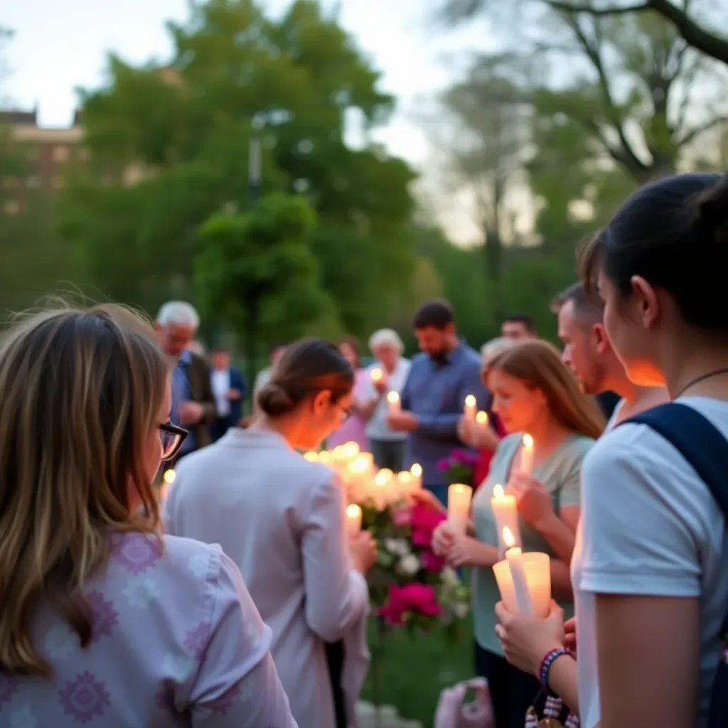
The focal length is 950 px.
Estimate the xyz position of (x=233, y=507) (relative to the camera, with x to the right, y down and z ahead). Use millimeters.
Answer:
(-399, 441, 2912)

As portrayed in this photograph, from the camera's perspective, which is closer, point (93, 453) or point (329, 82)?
point (93, 453)

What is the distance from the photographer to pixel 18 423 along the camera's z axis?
56.9 inches

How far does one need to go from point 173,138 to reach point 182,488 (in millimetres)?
29042

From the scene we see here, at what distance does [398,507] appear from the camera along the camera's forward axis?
13.3 feet

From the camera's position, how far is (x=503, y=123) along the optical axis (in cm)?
2139

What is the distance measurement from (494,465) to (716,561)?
2.27m

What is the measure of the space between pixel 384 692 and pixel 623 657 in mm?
4470

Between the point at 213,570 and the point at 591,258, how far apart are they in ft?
2.99

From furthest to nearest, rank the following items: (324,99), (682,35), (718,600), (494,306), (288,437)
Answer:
1. (324,99)
2. (494,306)
3. (682,35)
4. (288,437)
5. (718,600)

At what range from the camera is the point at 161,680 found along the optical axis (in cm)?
139

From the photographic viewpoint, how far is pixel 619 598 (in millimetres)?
1283

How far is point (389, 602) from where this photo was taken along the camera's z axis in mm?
3953

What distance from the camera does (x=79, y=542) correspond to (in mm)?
1400

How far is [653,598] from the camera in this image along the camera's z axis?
1271 millimetres

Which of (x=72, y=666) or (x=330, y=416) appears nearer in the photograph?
(x=72, y=666)

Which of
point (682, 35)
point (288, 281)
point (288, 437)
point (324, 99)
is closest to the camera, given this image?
point (288, 437)

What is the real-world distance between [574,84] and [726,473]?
20.4 metres

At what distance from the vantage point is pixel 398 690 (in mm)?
5539

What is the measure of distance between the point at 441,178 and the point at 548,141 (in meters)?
4.00

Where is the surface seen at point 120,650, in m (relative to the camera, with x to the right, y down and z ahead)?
(-0.36, 0.42, 1.39)

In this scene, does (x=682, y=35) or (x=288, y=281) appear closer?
(x=682, y=35)

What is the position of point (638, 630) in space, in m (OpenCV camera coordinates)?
(0.37, 0.36, 1.27)
